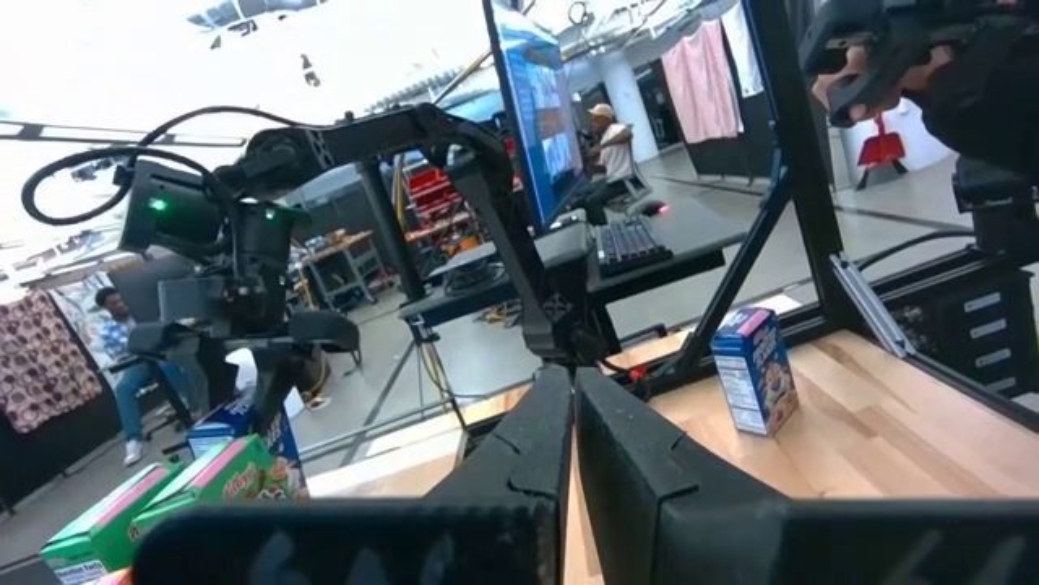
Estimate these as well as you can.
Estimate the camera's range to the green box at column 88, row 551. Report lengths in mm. 297 millimeters
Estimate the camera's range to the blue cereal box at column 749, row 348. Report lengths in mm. 545 millimeters
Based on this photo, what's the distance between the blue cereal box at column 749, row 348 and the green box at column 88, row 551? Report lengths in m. 0.551 meters
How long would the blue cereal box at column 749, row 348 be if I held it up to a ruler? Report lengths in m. 0.140 meters
